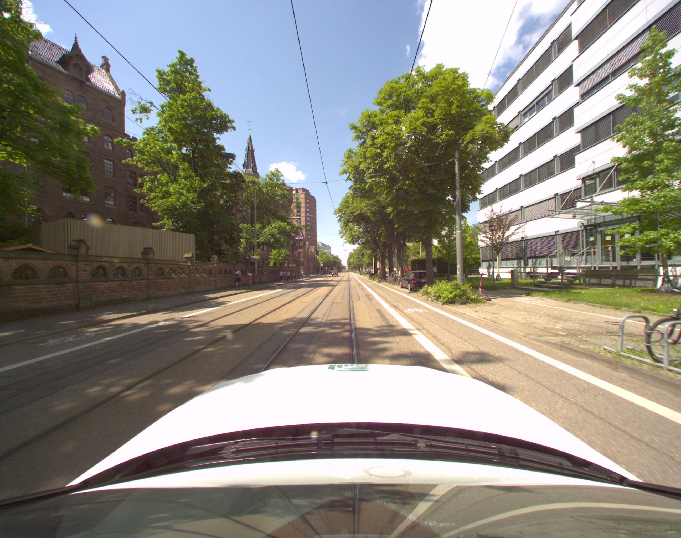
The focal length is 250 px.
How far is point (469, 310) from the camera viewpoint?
9.33 metres

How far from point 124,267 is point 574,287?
2374cm

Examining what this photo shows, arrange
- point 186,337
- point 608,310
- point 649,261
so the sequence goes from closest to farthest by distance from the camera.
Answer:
1. point 186,337
2. point 608,310
3. point 649,261

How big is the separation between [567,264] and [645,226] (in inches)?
247

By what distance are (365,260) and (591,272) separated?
50.2 metres

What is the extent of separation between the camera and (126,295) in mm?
12621

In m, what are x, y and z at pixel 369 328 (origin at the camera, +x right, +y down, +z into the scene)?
(0.61, 1.55, 6.53)

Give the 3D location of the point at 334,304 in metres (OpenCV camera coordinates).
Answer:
(-0.47, 1.62, 11.39)

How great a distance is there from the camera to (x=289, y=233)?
4161 cm

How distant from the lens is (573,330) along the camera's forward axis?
5.98 metres

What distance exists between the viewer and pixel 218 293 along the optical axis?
19.1 metres

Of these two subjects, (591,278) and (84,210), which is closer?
(591,278)

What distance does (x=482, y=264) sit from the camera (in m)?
32.7

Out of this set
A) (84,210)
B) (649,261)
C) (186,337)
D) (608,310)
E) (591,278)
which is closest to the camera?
(186,337)

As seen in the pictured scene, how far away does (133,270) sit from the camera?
43.5 feet

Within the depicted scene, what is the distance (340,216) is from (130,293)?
23327mm

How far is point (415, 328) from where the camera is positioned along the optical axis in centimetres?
656

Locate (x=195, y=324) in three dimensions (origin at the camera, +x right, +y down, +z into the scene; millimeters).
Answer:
(-4474, 1673, 7589)

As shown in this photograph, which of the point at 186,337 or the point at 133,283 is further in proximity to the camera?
the point at 133,283

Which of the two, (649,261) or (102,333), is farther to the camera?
(649,261)

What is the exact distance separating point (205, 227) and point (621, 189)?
2742 centimetres

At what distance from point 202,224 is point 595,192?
29.8 meters

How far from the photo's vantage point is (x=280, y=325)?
23.3 ft
